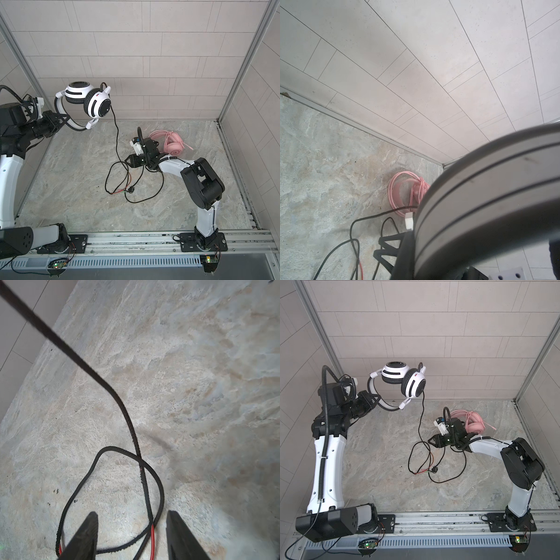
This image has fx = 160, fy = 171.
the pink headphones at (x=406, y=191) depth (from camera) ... 0.680 m.
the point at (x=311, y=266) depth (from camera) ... 0.342 m.
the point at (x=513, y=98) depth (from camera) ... 0.628 m.
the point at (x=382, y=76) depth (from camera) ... 0.488 m.
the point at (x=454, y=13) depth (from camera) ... 0.375 m.
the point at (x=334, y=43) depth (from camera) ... 0.397 m.
